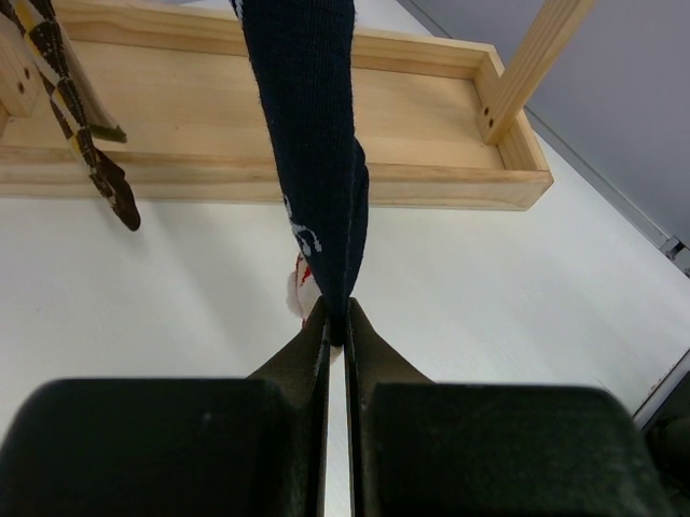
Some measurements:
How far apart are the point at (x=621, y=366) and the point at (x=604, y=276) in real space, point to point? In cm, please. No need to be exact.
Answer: 10 centimeters
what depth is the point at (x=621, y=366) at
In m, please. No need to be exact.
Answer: 0.41 meters
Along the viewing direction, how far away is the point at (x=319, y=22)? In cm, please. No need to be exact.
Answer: 9 centimeters
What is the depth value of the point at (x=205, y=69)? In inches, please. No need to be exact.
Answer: 19 inches
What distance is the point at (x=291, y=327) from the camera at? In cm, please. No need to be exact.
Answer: 37 centimeters
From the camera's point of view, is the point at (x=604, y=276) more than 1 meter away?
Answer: no
